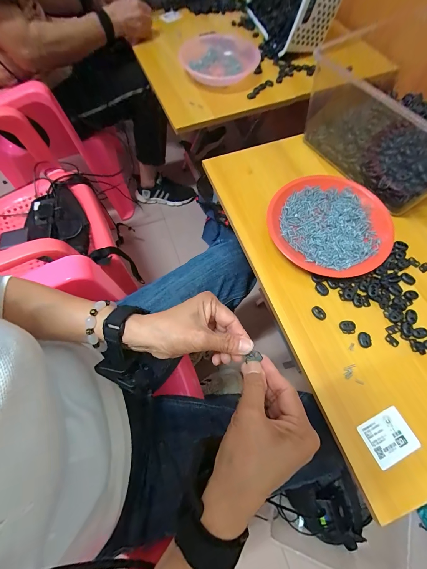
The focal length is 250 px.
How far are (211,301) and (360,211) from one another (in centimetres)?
32.3

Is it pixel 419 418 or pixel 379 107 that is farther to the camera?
pixel 379 107

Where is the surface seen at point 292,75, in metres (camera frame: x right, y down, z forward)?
(0.195, -0.516, 0.610)

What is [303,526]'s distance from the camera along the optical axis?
1.966 feet

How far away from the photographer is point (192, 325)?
0.255m

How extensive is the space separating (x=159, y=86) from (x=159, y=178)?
29.4 cm

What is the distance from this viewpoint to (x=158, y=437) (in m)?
0.379

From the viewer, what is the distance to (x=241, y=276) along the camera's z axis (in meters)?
0.471

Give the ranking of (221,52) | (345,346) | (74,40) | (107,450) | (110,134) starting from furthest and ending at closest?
1. (110,134)
2. (221,52)
3. (74,40)
4. (345,346)
5. (107,450)

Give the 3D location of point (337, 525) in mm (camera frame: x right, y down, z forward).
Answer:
(293, 571, 586)

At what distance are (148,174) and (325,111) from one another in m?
0.702

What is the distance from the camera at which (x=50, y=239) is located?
0.441 meters

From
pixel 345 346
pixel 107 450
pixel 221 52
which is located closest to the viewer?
pixel 107 450

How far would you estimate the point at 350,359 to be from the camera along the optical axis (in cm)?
34.0

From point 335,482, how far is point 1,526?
29.49 inches

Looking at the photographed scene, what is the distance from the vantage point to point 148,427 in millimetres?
381

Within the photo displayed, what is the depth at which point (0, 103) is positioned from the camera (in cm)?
59.6

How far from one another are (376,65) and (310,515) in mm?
1134

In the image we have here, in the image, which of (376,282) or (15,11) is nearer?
(376,282)

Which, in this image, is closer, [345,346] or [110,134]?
[345,346]

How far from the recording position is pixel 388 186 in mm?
412

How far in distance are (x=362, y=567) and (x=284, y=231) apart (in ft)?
2.763

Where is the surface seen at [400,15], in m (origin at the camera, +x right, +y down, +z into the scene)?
(0.562, -0.808, 0.743)
